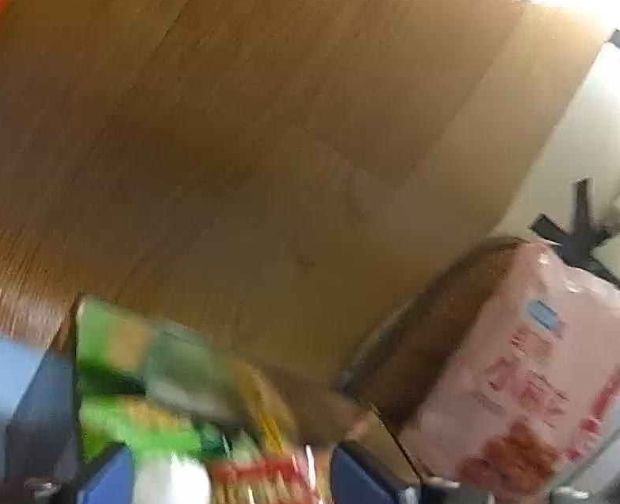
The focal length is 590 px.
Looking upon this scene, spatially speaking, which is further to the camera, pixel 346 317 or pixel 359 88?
pixel 346 317

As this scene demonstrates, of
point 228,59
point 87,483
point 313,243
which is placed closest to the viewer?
point 87,483

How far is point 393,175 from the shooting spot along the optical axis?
0.378m

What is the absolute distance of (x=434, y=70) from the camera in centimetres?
34.7

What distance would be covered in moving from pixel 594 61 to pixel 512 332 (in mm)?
216

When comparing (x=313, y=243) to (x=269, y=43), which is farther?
(x=313, y=243)

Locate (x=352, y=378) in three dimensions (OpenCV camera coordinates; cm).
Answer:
(3.6, 10.4, 48.4)

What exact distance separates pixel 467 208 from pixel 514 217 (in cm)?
7.8

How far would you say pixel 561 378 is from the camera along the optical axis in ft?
1.486

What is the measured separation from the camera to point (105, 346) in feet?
0.781

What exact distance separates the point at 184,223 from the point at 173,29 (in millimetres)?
120

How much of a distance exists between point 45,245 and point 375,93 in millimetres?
216

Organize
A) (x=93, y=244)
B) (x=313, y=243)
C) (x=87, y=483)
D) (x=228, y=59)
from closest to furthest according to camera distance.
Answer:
(x=87, y=483)
(x=228, y=59)
(x=93, y=244)
(x=313, y=243)

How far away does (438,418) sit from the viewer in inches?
17.61

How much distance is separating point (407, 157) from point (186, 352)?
0.624 ft

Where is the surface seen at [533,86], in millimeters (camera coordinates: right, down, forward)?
(156, -116, 379)

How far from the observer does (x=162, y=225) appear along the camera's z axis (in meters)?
0.351

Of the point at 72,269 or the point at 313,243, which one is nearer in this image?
the point at 72,269

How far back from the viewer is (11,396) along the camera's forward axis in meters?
0.265

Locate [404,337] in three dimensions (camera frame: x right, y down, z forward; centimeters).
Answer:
(7.8, 6.8, 47.6)

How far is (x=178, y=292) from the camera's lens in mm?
385

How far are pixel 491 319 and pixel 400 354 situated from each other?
0.268 ft

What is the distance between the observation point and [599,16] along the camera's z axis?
37.8 cm
